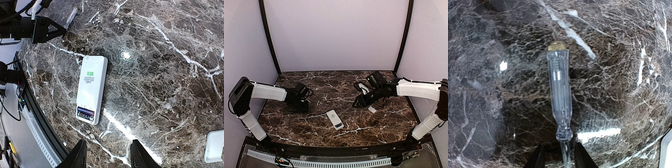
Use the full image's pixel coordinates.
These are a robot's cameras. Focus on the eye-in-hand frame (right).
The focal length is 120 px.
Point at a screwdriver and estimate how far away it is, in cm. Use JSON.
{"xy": [559, 91], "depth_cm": 8.4}
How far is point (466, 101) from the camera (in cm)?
8.4
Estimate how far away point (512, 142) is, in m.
0.092
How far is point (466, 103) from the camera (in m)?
0.084
